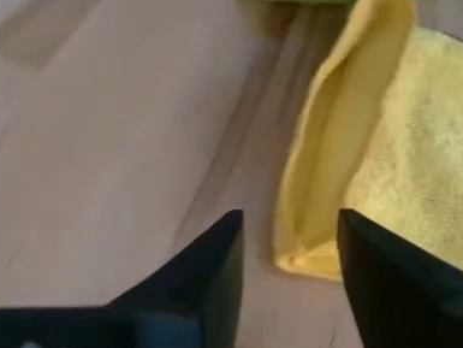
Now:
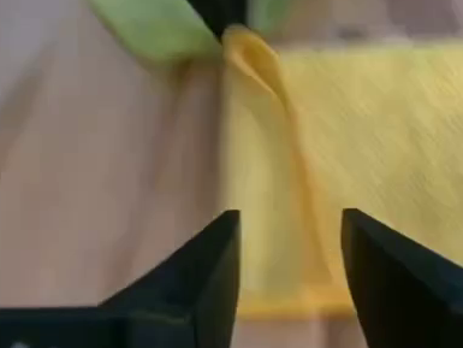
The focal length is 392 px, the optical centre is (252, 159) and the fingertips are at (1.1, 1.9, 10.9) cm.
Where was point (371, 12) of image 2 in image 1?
out of view
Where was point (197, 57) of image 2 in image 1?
[305, 5]
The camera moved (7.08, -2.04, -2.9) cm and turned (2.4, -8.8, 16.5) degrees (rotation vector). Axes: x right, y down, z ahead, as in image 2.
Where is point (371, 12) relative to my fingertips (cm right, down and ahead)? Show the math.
Match in image 1: out of view, so can't triangulate
Depth: about 25.6 cm
Right of the camera = (x - centre x) * depth / focal length = (371 - 252) * 25.6 / 392 = 7.8 cm
Down from the camera = (y - centre y) * depth / focal length = (12 - 159) * 25.6 / 392 = -9.6 cm
From the fingertips = (right, down, depth) - fingertips = (7.8, -9.6, 25.6) - (1.1, 1.9, 10.9) = (6.7, -11.5, 14.7) cm
Between the fingers? no
